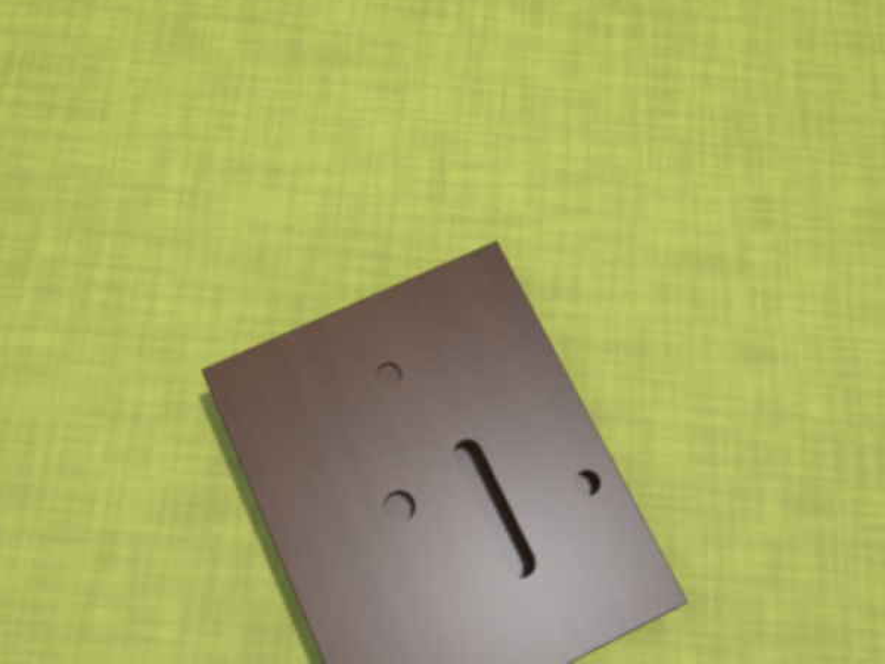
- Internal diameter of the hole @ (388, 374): 7 millimetres
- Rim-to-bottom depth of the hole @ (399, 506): 8 millimetres
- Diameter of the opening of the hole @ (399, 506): 8 millimetres
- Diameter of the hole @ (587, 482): 7 millimetres
